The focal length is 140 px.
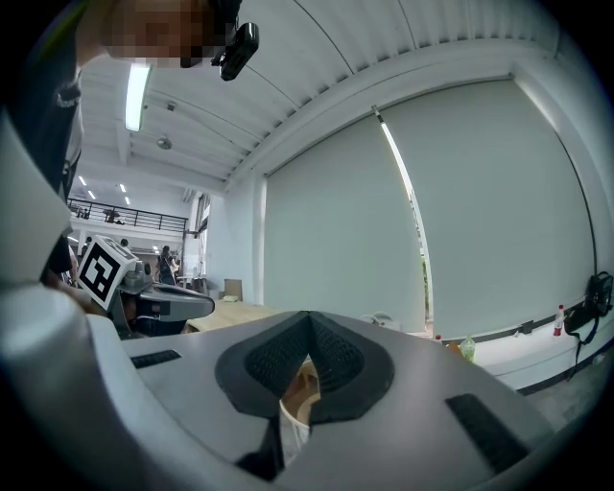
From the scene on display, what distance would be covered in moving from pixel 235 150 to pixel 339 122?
1.634 meters

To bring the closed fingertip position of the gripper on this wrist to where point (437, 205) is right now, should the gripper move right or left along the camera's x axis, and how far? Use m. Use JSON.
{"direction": "right", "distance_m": 0.930}

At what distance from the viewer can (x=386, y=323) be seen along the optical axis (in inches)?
37.66

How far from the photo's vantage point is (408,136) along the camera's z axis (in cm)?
94.6

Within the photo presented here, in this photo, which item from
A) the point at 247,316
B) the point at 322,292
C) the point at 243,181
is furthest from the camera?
the point at 243,181

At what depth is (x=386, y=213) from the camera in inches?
42.54

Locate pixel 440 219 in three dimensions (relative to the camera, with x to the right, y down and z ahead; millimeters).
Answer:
(926, -157, 801)

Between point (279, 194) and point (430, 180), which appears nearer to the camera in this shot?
point (430, 180)

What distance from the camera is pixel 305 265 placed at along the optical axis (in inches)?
60.14

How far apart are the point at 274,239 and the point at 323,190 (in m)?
0.882

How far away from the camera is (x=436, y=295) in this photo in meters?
0.773

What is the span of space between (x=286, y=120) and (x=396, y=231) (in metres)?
1.869

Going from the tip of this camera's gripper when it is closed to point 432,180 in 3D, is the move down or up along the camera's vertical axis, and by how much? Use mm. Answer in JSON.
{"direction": "up", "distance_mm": 507}

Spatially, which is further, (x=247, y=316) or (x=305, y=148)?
(x=305, y=148)

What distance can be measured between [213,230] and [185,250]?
3.452m

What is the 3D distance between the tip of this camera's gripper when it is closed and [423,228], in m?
1.139

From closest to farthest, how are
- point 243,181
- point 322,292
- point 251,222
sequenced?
point 322,292 → point 251,222 → point 243,181

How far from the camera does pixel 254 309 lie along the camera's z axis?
1.317m

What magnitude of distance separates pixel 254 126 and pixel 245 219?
133.4 centimetres

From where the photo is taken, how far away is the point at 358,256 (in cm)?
119.4

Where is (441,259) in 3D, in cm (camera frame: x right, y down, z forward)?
(90.9, 12.2, 78.1)

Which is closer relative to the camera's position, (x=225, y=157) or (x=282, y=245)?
(x=282, y=245)

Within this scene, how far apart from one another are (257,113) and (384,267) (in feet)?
7.264

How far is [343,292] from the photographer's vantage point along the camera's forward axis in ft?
4.053

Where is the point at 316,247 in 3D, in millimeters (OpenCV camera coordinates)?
(79, 64, 1468)

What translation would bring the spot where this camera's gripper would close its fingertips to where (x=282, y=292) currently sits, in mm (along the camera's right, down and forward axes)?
(-307, 575, 1593)

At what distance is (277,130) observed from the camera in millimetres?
1642
